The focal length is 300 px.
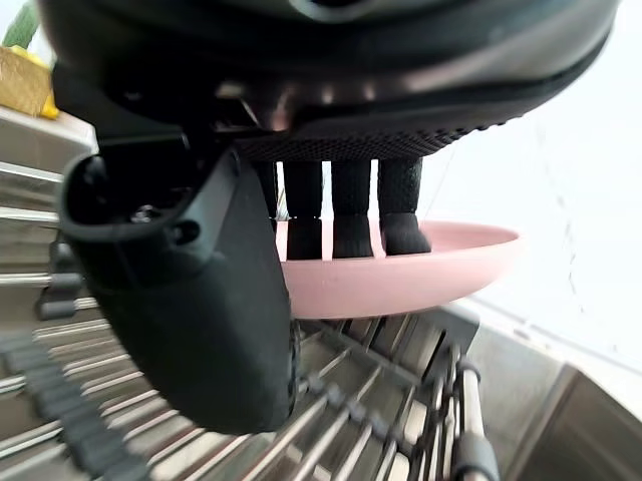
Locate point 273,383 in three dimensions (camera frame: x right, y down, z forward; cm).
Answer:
(-1.2, 3.0, 6.6)

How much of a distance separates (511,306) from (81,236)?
0.42 metres

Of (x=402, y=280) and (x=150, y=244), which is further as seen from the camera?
(x=402, y=280)

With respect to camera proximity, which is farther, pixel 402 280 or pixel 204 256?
pixel 402 280

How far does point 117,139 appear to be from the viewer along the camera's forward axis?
2.07 inches

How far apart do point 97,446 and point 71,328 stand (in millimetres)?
76

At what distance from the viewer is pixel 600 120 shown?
346 millimetres

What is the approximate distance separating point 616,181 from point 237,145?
17.48 inches

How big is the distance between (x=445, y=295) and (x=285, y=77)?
7.5 centimetres

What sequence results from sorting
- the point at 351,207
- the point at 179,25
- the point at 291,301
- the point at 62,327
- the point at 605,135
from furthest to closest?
the point at 605,135 → the point at 62,327 → the point at 351,207 → the point at 291,301 → the point at 179,25

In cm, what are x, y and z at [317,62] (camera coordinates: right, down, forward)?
(-0.2, -2.7, 4.5)

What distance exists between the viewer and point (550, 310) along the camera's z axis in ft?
1.16

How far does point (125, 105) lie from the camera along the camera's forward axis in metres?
0.05

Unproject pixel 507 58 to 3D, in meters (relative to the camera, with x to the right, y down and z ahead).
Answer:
(0.027, -0.028, 0.045)

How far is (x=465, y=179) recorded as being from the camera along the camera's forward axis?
394 millimetres

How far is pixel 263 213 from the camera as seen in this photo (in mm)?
70

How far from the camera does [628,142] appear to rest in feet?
1.10

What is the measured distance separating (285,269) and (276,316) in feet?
0.06

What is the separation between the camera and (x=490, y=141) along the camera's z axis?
1.270 feet

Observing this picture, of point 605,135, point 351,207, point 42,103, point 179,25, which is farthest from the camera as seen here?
point 42,103

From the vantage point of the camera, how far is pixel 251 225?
0.203 feet

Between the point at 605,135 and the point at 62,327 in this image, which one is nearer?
the point at 62,327

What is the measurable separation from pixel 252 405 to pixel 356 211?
0.08 m
